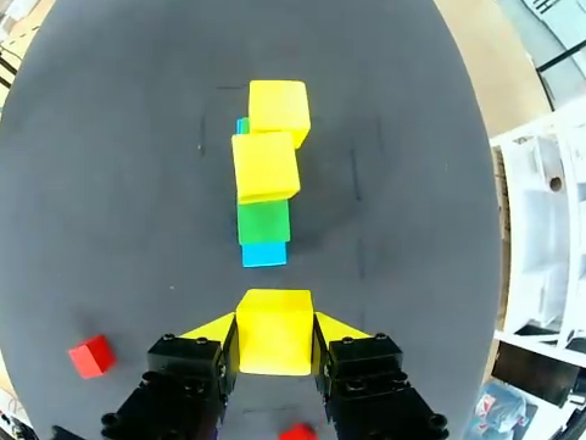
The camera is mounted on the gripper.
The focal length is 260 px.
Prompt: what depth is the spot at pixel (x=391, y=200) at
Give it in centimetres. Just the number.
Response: 22.4

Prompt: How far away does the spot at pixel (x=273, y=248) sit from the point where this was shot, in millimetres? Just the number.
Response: 175

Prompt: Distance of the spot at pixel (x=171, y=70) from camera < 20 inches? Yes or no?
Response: yes

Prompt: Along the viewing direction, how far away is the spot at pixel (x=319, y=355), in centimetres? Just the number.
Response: 8.3

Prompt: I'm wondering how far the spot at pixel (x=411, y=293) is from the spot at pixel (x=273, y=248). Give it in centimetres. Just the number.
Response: 14.4

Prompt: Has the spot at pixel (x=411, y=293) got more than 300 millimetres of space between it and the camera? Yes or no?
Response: no

